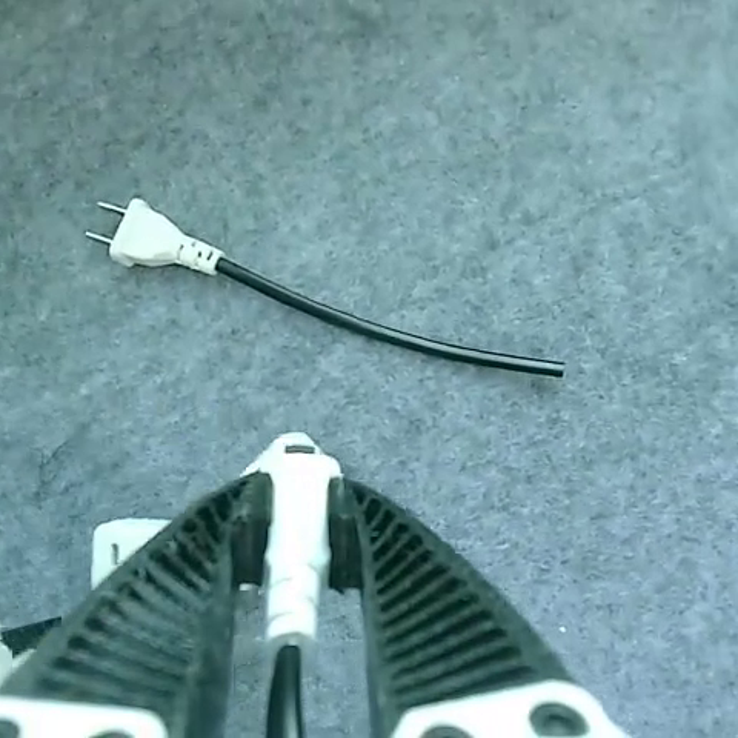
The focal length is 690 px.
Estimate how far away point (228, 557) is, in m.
0.107
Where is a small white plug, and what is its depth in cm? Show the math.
Pixel: (145, 239)
Endpoints: (139, 263), (168, 218)
Apparent size = √((168 - 139)² + (263 - 218)²) = 54 px
Real size ≈ 2.0 cm
Depth = focal length · real size / apparent size = 690 · 2.0 / 54 = 25.6 cm
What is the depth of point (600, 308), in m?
0.249
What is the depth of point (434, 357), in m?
0.254
